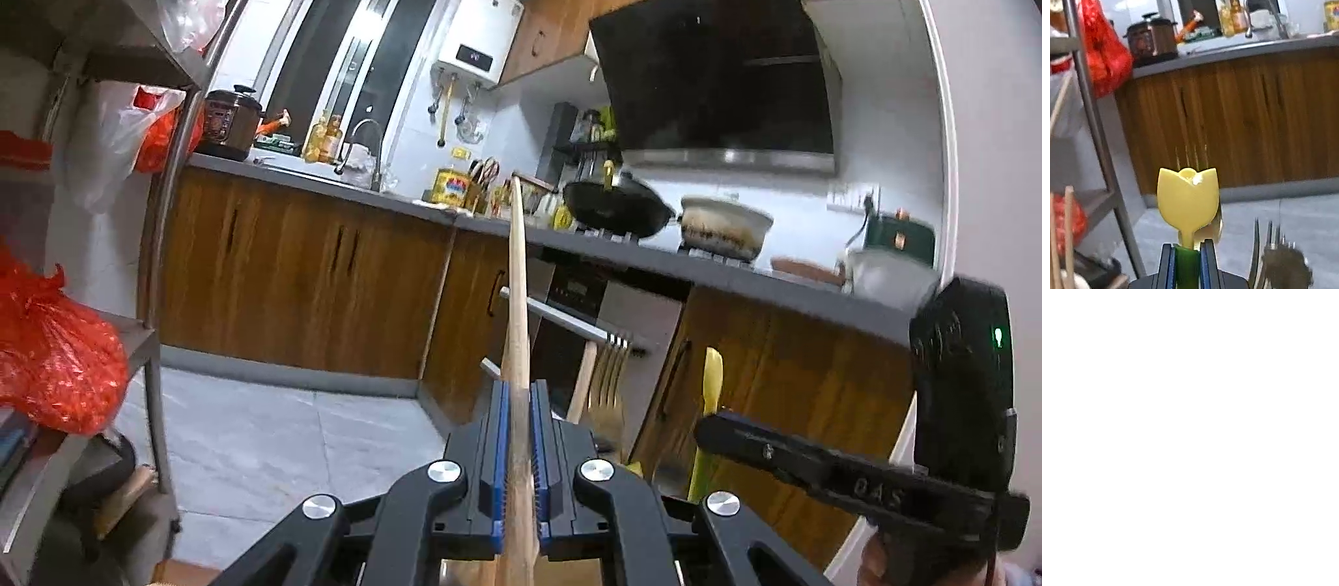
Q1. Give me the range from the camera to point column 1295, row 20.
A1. Roughly 179 centimeters

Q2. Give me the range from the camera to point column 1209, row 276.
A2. Roughly 9 centimeters

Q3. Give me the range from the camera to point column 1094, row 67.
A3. Roughly 129 centimeters

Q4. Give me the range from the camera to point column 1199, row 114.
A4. Roughly 155 centimeters

